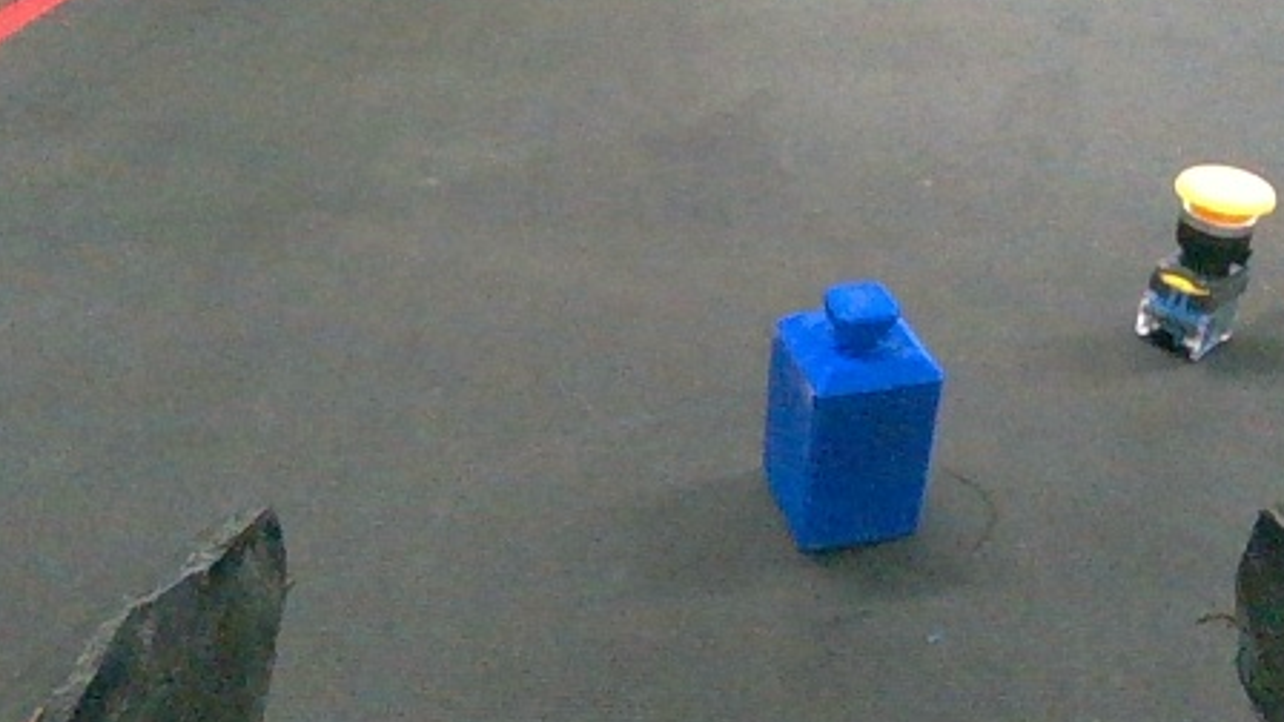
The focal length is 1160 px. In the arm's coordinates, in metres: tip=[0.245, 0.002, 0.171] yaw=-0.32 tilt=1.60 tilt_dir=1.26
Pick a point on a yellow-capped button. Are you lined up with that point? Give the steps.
Yellow-capped button: pixel (1222, 193)
Going straight down, the gripper lands: below the picture
Error right in the picture ≈ 0.226 m
Error up in the picture ≈ 0.360 m
Picture right, in the arm's axes = (cos(yaw), sin(yaw)) = (cos(-0.32), sin(-0.32)) = (0.949, -0.315)
Picture up, in the arm's axes = (-sin(yaw), cos(yaw)) = (0.315, 0.949)
Move = error right × picture right + error up × picture up = 0.226 × (0.949, -0.315) + 0.360 × (0.315, 0.949) = (0.328, 0.270) m
Target = tip + move = (0.245, 0.002) + (0.328, 0.270) = (0.573, 0.272) m
Distance to move = √(0.328² + 0.270²) = 0.425 m
Lined up (within 0.02 m)? 0.425 ≥ 0.02, so no
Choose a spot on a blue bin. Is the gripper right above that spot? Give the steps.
Blue bin: pixel (852, 379)
Going straight down, the gripper lands: below the picture
Error right in the picture ≈ 0.056 m
Error up in the picture ≈ 0.239 m
Picture right, in the arm's axes = (cos(yaw), sin(yaw)) = (cos(-0.32), sin(-0.32)) = (0.949, -0.315)
Picture up, in the arm's axes = (-sin(yaw), cos(yaw)) = (0.315, 0.949)
Move = error right × picture right + error up × picture up = 0.056 × (0.949, -0.315) + 0.239 × (0.315, 0.949) = (0.128, 0.209) m
Target = tip + move = (0.245, 0.002) + (0.128, 0.209) = (0.373, 0.211) m
Distance to move = √(0.128² + 0.209²) = 0.245 m
Lined up (within 0.02 m)? 0.245 ≥ 0.02, so no
